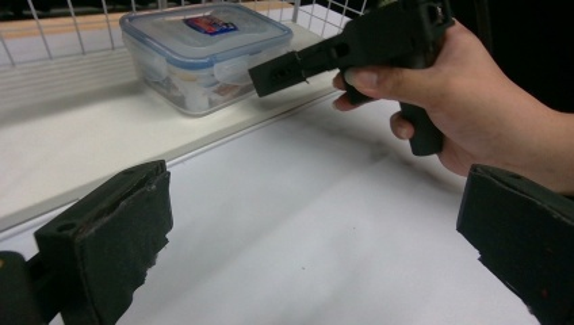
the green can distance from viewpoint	not visible
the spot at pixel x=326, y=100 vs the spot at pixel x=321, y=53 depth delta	0.129 m
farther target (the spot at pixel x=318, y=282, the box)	the box
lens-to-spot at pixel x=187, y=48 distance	0.210 m
